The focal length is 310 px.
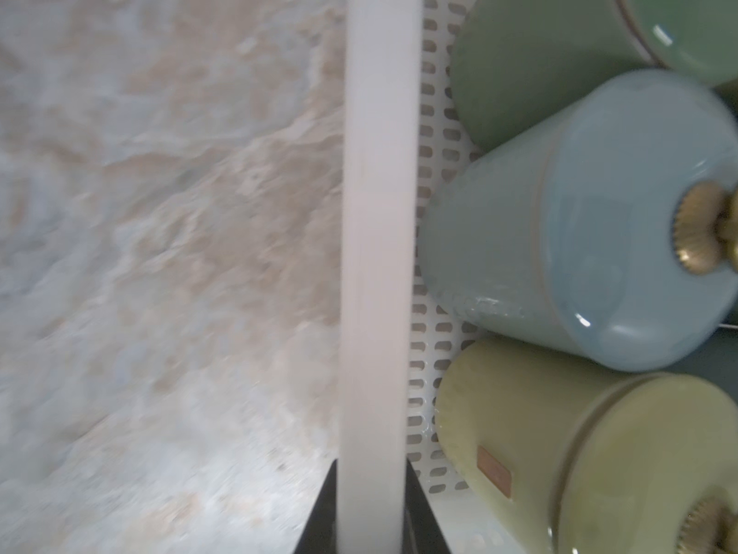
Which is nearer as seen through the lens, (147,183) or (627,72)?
(627,72)

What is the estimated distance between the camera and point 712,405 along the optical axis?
87 mm

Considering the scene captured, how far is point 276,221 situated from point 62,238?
93 millimetres

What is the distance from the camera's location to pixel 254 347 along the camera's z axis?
6.10 inches

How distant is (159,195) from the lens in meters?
0.15

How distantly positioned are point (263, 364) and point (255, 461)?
0.156ft

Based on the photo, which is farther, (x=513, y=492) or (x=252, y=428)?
(x=252, y=428)

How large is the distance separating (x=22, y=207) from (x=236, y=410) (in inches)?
4.95

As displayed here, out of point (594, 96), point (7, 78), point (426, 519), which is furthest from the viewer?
point (7, 78)

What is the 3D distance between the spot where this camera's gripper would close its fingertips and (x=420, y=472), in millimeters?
83

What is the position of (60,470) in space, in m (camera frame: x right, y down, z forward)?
(-0.141, 0.082, 0.138)

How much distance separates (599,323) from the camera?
87 mm

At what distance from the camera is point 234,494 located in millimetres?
155

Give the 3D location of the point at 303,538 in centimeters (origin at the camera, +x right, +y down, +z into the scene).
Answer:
(-1.3, 5.0, 6.1)

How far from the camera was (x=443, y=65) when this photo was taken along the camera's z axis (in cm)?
15.9

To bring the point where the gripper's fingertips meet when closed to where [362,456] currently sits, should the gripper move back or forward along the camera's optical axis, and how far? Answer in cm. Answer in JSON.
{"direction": "back", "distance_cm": 3.4}

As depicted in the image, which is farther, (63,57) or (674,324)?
(63,57)

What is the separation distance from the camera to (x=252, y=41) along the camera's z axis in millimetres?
155

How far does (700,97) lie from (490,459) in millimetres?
120

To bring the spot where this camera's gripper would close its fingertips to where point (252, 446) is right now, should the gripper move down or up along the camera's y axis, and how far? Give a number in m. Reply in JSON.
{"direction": "down", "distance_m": 0.027}

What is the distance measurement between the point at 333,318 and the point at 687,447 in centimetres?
13.5

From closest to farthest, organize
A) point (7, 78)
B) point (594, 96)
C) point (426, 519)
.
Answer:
point (426, 519) → point (594, 96) → point (7, 78)

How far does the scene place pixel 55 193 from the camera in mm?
139

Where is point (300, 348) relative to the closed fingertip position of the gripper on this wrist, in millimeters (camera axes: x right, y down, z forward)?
(-37, -20, 66)

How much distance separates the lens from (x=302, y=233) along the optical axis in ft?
0.53

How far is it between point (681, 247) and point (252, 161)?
0.543 feet

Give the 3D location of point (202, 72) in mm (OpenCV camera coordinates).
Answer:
(-79, -90, 151)
